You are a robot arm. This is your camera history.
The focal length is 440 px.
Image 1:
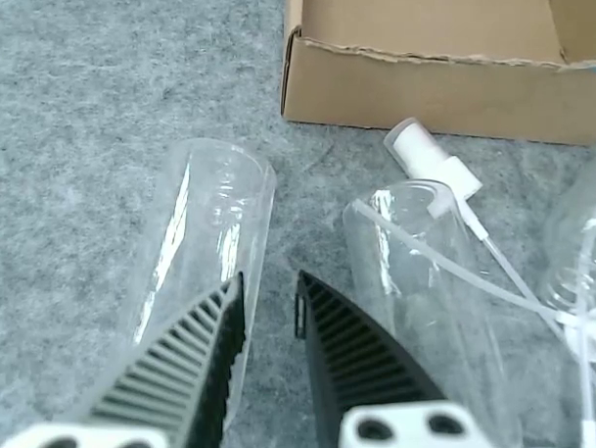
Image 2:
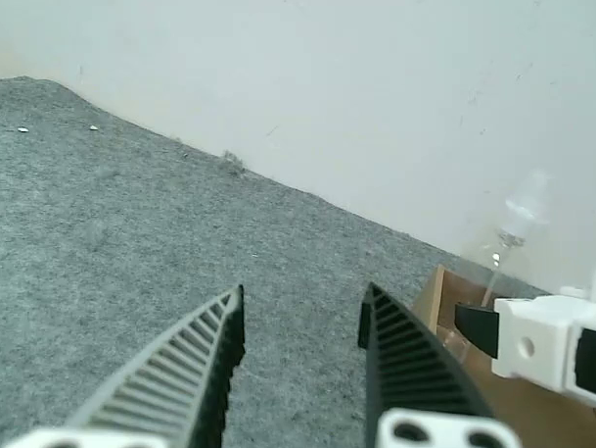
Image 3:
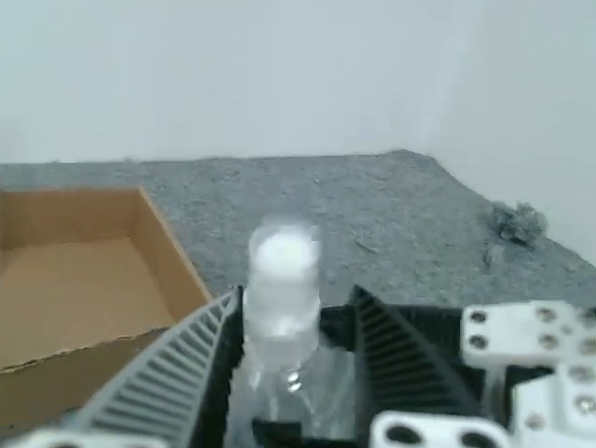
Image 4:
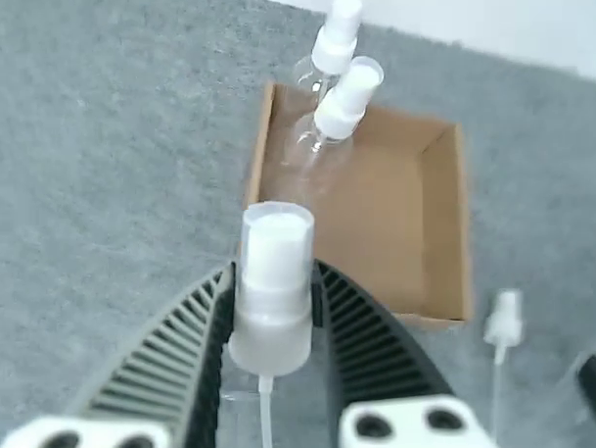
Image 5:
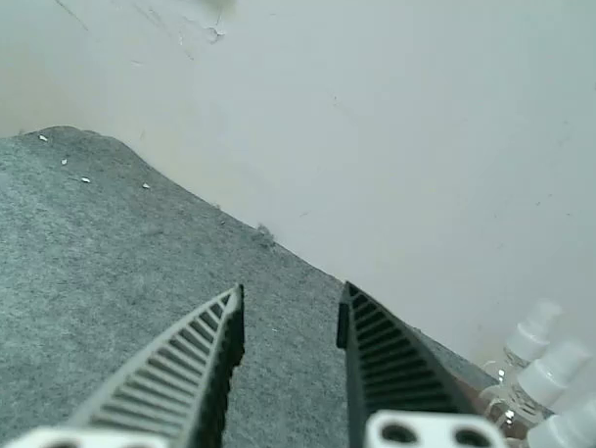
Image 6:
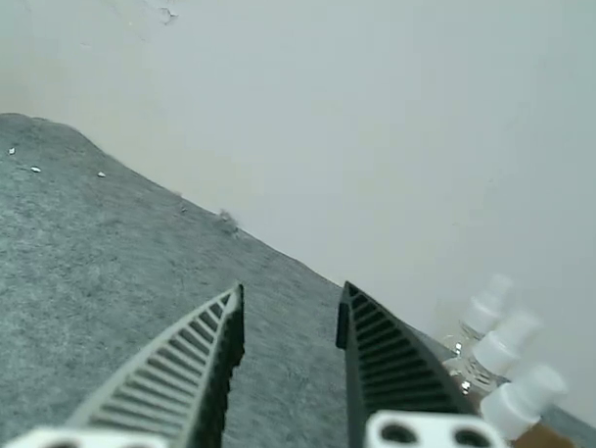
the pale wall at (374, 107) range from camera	0.446 m.
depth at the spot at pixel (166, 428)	0.078 m.
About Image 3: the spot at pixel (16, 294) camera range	0.305 m.
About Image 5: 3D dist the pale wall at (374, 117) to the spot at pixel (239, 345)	0.379 m.
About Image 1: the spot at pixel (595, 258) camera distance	0.190 m.
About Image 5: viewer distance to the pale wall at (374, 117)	0.459 m.
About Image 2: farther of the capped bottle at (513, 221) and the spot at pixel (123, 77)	The spot at pixel (123, 77).
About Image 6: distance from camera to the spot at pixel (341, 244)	0.504 m.
